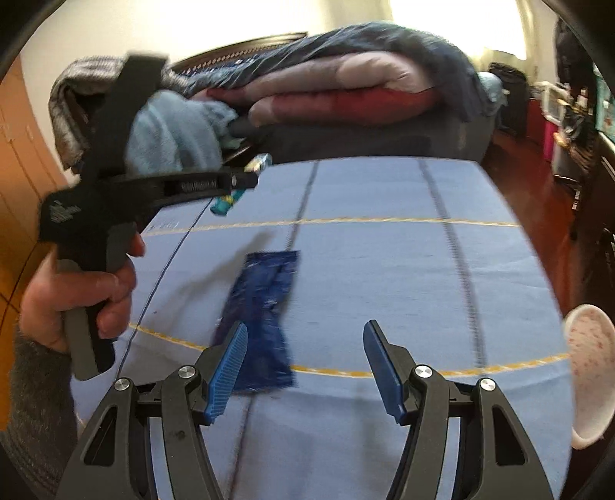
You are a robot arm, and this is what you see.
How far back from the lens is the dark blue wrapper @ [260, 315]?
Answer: 17.4 cm
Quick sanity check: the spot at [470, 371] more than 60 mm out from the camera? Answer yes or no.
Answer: yes
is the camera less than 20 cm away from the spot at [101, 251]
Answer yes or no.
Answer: yes
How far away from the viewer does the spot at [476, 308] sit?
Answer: 14.6 cm
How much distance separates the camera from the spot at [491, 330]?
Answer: 13.2 cm
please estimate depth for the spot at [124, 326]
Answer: 12.5 cm
